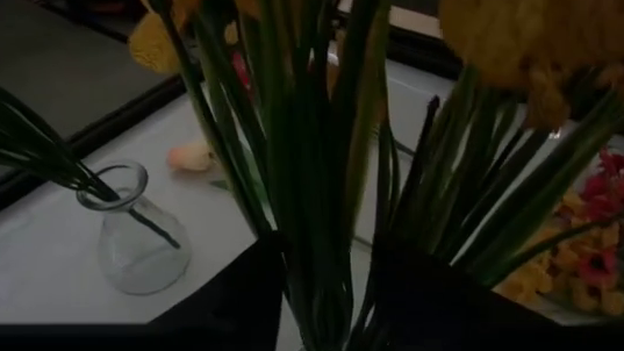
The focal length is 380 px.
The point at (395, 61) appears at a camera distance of 569 mm.
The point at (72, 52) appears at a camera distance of 2338 mm.
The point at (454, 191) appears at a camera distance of 107 mm.
